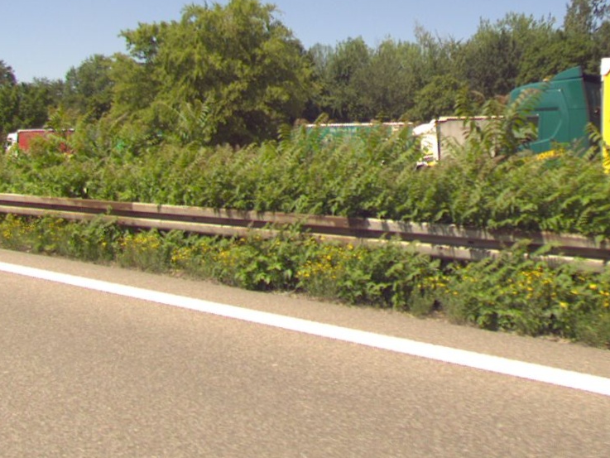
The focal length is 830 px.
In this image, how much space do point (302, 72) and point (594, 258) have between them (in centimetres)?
4277

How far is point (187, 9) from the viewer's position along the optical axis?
151 ft

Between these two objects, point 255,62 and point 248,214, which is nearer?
point 248,214

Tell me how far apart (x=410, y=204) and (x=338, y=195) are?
113 centimetres

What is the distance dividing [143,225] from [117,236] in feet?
2.10

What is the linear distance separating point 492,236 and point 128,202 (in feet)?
18.5

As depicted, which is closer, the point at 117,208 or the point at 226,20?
the point at 117,208

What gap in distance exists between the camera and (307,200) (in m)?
9.12

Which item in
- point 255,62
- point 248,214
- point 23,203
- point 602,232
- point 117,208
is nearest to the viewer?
point 602,232

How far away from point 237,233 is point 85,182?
4.13 metres

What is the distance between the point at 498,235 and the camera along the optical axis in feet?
23.4

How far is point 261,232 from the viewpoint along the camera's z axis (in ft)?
30.4

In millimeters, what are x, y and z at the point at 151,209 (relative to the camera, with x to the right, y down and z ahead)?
(-1932, -261, 10599)

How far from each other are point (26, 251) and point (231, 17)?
3569 cm

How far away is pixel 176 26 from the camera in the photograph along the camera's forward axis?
2033 inches

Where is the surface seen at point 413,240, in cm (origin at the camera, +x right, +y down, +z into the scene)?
(103, 10, 781)

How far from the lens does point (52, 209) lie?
491 inches

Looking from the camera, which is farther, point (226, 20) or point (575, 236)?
point (226, 20)

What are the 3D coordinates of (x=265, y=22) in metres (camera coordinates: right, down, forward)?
(-2.19, -11.17, 45.38)

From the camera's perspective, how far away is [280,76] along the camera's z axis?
4725 cm

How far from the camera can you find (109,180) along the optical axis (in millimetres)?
11701

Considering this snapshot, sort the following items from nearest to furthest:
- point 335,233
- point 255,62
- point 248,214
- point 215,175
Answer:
1. point 335,233
2. point 248,214
3. point 215,175
4. point 255,62

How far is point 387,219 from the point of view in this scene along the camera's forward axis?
833cm
